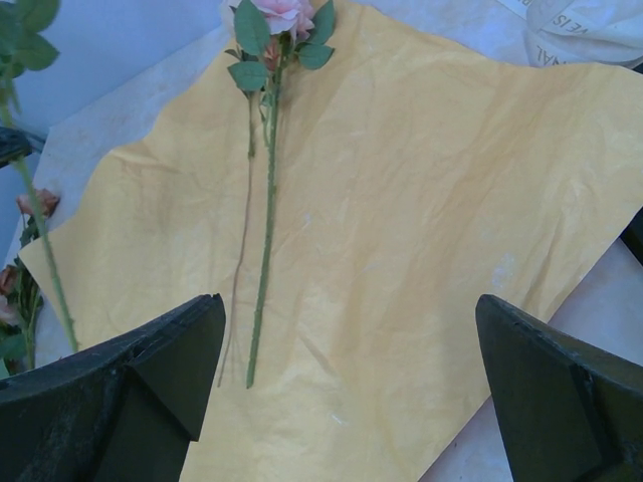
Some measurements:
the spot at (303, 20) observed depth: 0.45 meters
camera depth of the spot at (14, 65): 0.26 meters
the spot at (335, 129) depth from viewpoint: 0.41 meters
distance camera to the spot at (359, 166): 0.38 meters
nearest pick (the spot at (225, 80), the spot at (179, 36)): the spot at (225, 80)
